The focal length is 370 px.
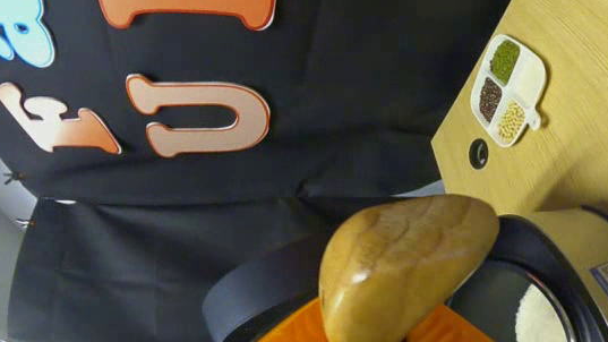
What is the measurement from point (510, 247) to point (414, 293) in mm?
247

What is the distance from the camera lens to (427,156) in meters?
0.955

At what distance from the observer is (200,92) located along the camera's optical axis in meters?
0.683

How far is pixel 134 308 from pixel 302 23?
0.928m

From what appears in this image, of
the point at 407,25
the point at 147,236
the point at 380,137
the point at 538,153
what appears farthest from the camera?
the point at 147,236

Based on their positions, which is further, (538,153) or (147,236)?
(147,236)

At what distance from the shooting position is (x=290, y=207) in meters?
1.118

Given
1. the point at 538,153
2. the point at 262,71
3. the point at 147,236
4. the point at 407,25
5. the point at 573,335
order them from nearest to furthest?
1. the point at 573,335
2. the point at 538,153
3. the point at 407,25
4. the point at 262,71
5. the point at 147,236

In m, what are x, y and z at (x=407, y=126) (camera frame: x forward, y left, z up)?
(0.831, -0.243, 0.118)

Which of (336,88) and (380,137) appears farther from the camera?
(380,137)

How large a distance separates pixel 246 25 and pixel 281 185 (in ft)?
1.822

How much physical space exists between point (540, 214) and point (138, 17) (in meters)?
0.642

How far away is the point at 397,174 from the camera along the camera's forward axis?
1.037 m

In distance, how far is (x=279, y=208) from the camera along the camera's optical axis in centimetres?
112.0

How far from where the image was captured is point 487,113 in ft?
1.856

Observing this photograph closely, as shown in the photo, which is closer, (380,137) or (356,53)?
(356,53)

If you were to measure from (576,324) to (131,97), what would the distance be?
796mm

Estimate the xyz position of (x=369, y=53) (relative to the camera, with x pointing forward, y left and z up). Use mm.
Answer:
(617, -115, 239)

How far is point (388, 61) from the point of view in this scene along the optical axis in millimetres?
637

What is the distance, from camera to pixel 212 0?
49.6 cm

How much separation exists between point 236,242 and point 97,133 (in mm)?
522

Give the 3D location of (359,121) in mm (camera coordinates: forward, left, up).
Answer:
(799, -123, 124)

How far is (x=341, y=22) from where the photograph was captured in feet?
1.798
